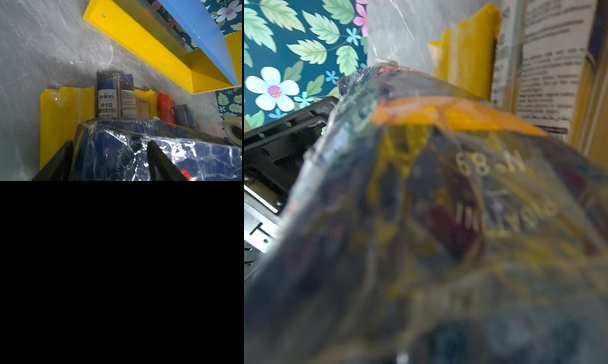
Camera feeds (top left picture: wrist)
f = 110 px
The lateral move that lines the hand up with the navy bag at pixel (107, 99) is 5 mm left.
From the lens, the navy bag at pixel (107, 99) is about 214 mm away.
